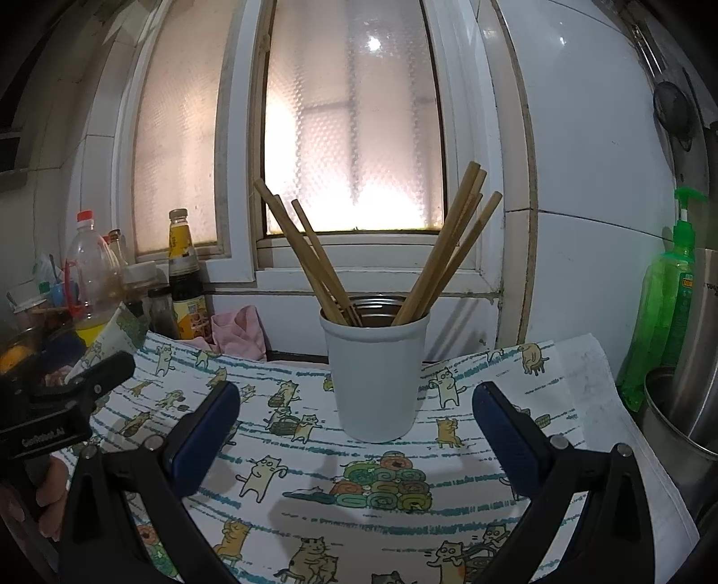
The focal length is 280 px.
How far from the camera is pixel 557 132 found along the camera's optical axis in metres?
0.183

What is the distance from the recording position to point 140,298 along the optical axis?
376 millimetres

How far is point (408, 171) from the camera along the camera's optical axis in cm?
40.6

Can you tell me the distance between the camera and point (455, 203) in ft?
0.536

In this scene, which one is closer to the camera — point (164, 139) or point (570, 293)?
point (570, 293)

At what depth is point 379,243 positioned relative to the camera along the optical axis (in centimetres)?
42.5

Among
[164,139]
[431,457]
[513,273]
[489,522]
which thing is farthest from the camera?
[164,139]

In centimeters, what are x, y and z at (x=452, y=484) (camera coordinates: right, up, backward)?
(7.4, -13.9, -16.9)

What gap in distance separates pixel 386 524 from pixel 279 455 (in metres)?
0.113

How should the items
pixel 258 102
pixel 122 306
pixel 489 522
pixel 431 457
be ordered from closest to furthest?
pixel 489 522 → pixel 431 457 → pixel 122 306 → pixel 258 102

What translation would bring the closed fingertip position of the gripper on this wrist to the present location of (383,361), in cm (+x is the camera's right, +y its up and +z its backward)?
(1.8, -0.6, -6.6)

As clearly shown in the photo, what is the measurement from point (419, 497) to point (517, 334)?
0.634 feet

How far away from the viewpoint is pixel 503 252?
1.058ft

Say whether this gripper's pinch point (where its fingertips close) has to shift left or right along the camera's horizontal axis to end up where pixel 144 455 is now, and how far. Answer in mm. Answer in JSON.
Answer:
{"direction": "left", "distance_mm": 61}

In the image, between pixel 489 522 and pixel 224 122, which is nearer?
pixel 489 522

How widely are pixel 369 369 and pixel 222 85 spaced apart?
0.519 m

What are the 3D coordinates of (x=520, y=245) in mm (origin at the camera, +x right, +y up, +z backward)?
(176, 62, -254)

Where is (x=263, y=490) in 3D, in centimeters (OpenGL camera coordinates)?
(-7.3, -14.7, -17.0)

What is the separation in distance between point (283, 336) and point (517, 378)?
0.327 m

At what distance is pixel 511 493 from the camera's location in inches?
5.75

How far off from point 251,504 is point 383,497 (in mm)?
99

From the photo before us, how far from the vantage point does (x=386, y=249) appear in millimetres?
420

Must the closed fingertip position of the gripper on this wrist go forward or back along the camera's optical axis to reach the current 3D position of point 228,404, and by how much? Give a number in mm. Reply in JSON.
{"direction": "back", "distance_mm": 40}

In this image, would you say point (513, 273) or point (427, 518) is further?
point (513, 273)

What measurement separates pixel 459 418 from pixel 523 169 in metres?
0.265

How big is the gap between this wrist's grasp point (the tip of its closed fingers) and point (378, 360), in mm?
67

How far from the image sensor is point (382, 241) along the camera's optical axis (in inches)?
16.67
